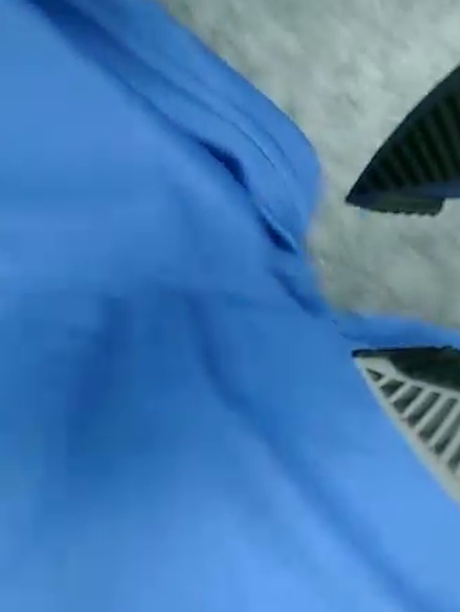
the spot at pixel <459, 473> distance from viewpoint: 95 mm.
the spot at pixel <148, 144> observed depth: 193 mm.
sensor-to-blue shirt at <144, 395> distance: 207 mm.
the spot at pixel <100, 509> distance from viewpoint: 213 mm.
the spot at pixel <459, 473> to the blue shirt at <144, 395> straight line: 128 mm.
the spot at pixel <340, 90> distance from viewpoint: 202 mm.
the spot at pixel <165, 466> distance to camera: 212 mm.
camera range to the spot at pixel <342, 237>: 208 mm.
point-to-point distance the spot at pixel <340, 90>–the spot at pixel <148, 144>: 64 mm.
